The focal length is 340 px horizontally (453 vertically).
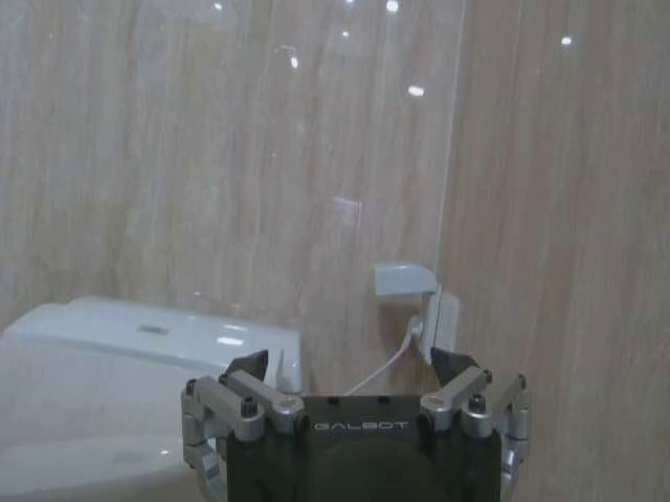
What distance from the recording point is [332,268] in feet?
2.50

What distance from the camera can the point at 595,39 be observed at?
336mm

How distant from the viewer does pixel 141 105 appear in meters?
0.75

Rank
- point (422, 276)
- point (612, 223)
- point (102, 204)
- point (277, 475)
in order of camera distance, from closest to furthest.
point (277, 475) → point (612, 223) → point (422, 276) → point (102, 204)

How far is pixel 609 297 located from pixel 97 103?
94.1 centimetres

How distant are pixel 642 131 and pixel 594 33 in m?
0.12

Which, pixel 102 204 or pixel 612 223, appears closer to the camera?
pixel 612 223

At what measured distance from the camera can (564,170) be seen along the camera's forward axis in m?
0.36

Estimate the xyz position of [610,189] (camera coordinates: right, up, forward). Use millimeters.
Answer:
(241, 43, 293)

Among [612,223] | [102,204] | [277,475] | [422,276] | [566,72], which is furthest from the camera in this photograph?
[102,204]

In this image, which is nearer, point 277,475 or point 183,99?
point 277,475

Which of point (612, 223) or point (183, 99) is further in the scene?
point (183, 99)

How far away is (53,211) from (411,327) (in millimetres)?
797

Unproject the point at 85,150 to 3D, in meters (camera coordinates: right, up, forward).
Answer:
(-0.562, 0.175, 0.744)

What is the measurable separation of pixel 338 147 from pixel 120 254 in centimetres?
51.8

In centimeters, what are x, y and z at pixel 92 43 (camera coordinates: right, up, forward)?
(-54.9, 35.6, 74.7)

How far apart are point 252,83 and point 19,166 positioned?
0.53 metres

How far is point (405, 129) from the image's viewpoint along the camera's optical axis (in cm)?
75.5

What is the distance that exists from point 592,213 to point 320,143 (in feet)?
1.81

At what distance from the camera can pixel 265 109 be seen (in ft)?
2.50

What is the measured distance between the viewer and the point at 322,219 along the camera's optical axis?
76.3 cm

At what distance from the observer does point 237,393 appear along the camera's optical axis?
0.449ft

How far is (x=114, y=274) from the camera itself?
74.4 centimetres
